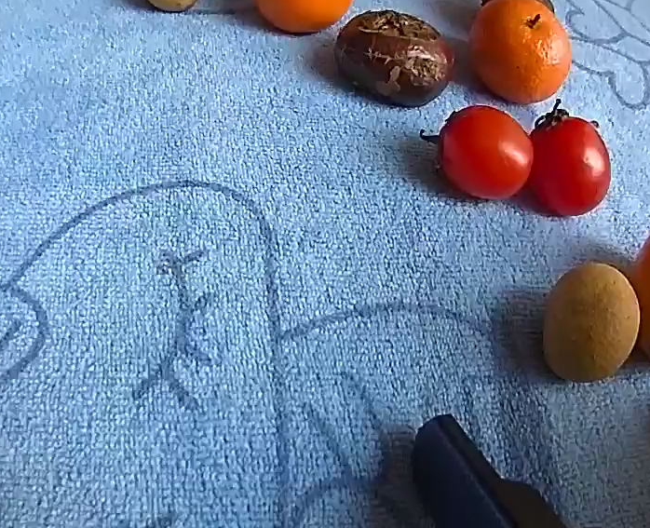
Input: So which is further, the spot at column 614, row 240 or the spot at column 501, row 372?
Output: The spot at column 614, row 240.
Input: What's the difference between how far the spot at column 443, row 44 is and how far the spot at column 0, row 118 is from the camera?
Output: About 3 cm.
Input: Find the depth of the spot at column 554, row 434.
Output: About 12 cm.
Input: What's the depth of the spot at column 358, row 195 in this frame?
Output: About 16 cm.
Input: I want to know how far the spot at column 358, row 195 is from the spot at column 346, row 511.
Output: About 8 cm.
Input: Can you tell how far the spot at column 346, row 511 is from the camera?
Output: About 10 cm.
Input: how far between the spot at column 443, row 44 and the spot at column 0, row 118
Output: About 15 cm.
